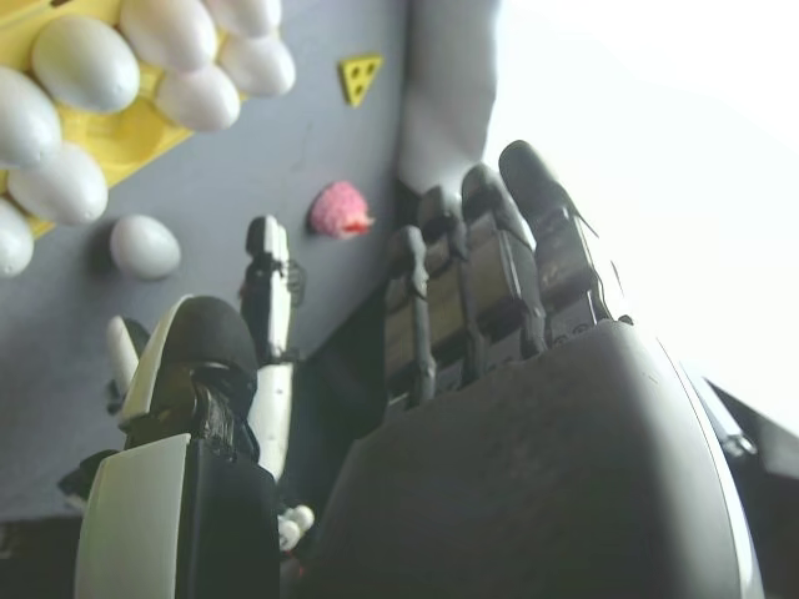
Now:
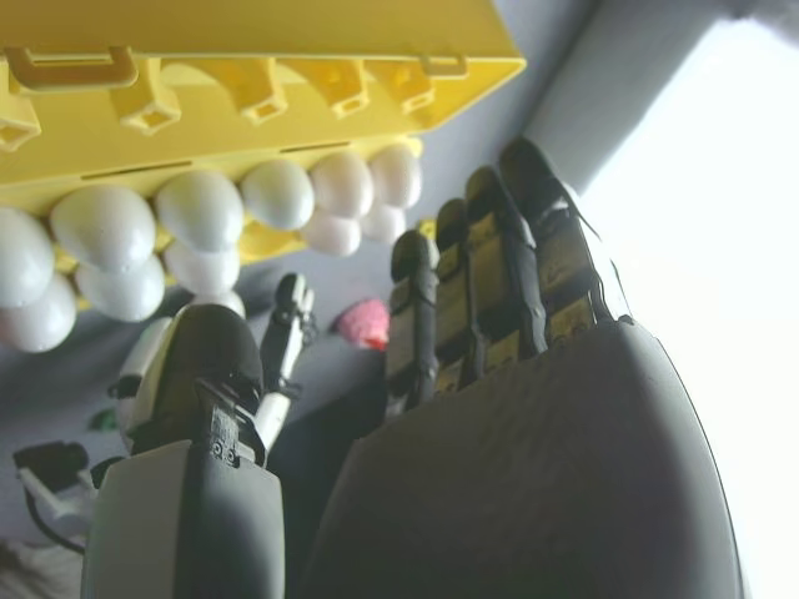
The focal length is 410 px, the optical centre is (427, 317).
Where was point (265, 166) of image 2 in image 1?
[47, 35]
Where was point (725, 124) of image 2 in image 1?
out of view
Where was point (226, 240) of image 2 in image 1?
[44, 145]
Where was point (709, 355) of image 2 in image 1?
[729, 104]
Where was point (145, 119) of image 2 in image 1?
out of view
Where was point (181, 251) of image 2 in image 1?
[23, 181]
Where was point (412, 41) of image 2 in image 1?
out of view
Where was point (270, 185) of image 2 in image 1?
[64, 57]
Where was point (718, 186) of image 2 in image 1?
out of view
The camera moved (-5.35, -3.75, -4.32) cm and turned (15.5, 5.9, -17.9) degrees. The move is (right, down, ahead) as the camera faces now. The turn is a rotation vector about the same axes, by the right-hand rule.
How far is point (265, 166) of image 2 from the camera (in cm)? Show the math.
Same point in image 1: (47, 35)
Lens distortion: too large to triangulate
Depth ≈ 23.3 cm
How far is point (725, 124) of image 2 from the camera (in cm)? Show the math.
Same point in image 1: out of view, so can't triangulate
Depth ≈ 31.9 cm
